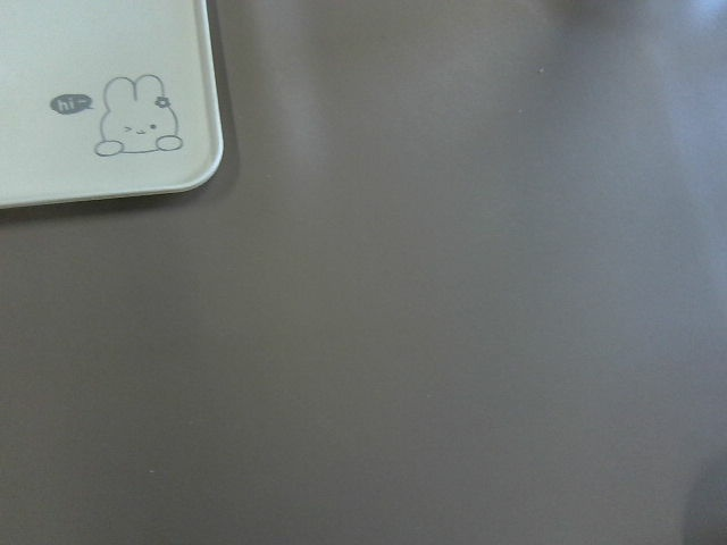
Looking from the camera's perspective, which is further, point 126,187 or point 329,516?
point 126,187

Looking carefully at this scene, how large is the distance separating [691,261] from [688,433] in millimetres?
132

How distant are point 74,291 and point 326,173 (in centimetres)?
19.1

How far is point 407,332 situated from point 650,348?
184mm

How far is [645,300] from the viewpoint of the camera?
0.402 meters

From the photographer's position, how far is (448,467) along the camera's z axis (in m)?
0.354

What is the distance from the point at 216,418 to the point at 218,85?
9.57 inches

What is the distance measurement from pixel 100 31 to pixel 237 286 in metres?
0.224

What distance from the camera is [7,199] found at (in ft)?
1.168

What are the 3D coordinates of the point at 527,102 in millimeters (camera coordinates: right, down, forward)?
(133, -141, 431)

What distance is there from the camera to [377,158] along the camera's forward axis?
1.318 feet

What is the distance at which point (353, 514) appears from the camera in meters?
0.339

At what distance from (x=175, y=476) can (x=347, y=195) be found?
0.221 meters

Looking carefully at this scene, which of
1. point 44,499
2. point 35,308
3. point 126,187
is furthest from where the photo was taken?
point 126,187

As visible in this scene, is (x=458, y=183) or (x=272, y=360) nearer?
(x=272, y=360)

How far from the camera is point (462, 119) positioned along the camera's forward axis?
41.9 cm

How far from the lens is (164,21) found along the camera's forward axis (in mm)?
405

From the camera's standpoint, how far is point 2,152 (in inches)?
14.36

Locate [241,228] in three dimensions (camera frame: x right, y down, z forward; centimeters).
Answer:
(-8.7, -3.3, 37.5)

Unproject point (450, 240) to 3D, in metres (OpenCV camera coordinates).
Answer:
(0.064, -0.026, 0.393)

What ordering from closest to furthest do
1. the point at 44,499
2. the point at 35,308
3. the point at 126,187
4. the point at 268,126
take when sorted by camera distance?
the point at 44,499 < the point at 35,308 < the point at 126,187 < the point at 268,126

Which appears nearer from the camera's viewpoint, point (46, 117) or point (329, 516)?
point (329, 516)

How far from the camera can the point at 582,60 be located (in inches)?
17.66
